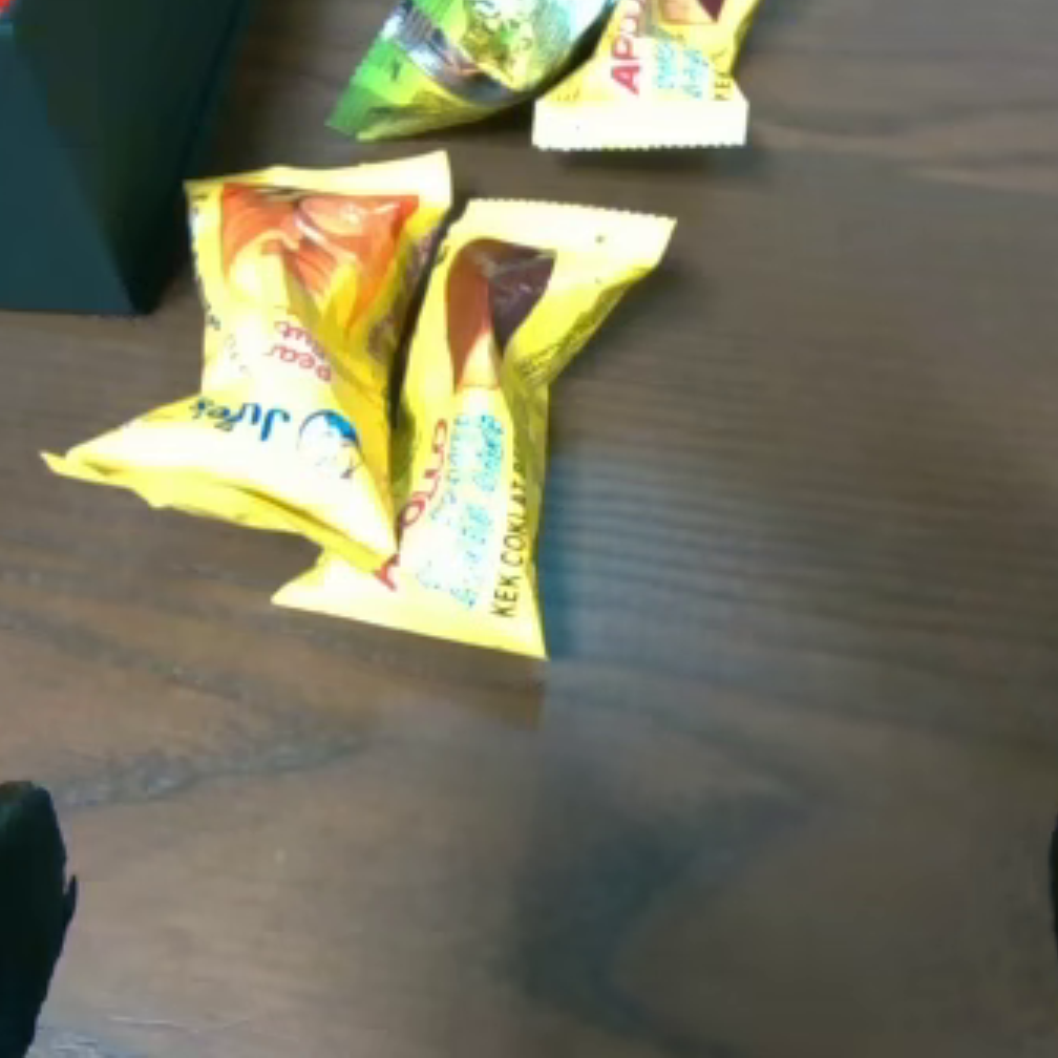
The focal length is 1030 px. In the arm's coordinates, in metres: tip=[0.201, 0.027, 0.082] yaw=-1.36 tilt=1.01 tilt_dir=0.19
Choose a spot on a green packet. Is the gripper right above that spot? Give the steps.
Green packet: at (470, 48)
Spot straight below the gripper: (527, 995)
Gap right in the picture ≈ -0.017 m
Gap up in the picture ≈ 0.210 m
Picture right, in the arm's axes = (cos(yaw), sin(yaw)) = (cos(-1.36), sin(-1.36)) = (0.209, -0.978)
Picture up, in the arm's axes = (-sin(yaw), cos(yaw)) = (0.978, 0.209)
Move = gap right * picture right + gap up * picture up = -0.017 * (0.209, -0.978) + 0.210 * (0.978, 0.209) = (0.202, 0.061) m
Target = tip + move = (0.201, 0.027) + (0.202, 0.061) = (0.403, 0.088) m
Distance to move = sqrt(0.202^2 + 0.061^2) = 0.211 m
Lined up (within 0.02 m)? 0.211 >= 0.02, so no
